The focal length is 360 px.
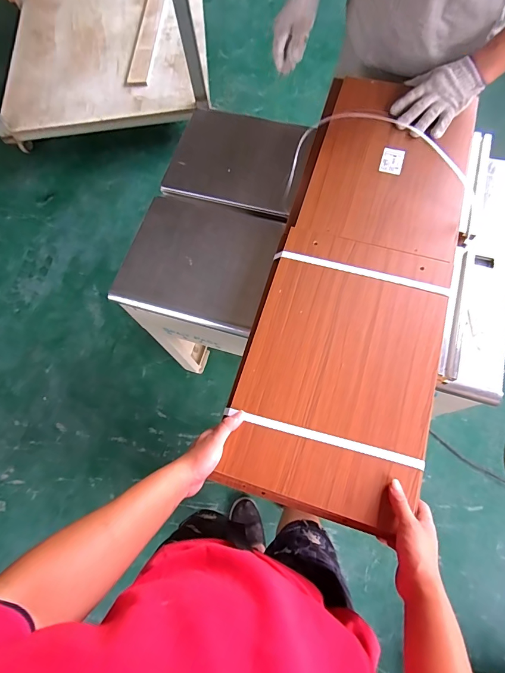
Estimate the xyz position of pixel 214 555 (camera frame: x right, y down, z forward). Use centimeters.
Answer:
(-4.5, 25.6, 42.1)

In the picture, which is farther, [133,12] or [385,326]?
[133,12]

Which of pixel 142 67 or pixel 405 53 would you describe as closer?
pixel 405 53

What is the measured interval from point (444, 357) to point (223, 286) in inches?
17.15

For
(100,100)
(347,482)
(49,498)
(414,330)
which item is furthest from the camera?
(100,100)

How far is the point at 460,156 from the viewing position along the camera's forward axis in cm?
73.6

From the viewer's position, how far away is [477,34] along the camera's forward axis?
719 mm

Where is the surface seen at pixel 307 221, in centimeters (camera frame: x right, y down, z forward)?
(10.7, -22.3, 69.9)

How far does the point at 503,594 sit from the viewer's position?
121.8cm

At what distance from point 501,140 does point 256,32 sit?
4.993 feet

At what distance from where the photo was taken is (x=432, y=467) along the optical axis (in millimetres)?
1345

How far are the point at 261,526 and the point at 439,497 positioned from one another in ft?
2.136

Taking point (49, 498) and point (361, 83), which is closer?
point (361, 83)

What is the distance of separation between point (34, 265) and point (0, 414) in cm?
69.0

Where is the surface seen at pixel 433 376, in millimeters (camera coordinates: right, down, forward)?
(289, 63, 576)

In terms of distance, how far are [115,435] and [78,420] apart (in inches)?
6.69

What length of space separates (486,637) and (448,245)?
51.61 inches

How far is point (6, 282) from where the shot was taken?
5.493ft

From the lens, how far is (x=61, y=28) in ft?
6.450

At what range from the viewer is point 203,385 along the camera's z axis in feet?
4.879

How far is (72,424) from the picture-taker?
57.49 inches

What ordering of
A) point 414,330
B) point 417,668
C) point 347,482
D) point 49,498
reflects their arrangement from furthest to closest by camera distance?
point 49,498 → point 414,330 → point 347,482 → point 417,668

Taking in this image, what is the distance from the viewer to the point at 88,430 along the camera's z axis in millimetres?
1453
